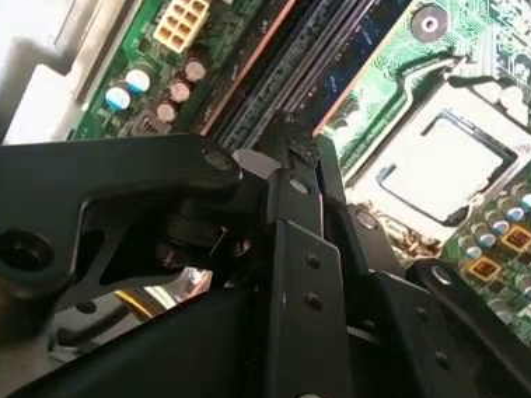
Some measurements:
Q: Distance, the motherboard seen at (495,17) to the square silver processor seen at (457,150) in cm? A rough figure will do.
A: 5cm
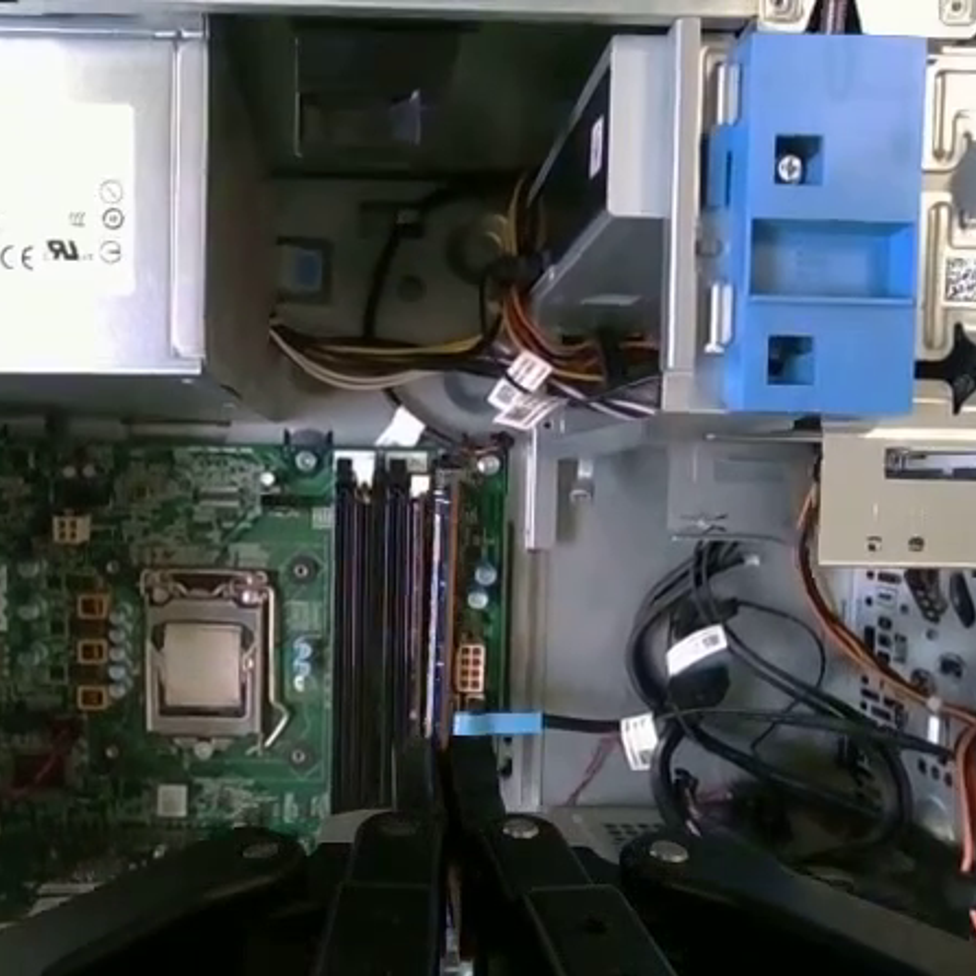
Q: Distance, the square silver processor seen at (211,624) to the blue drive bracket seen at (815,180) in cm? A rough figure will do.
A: 25cm
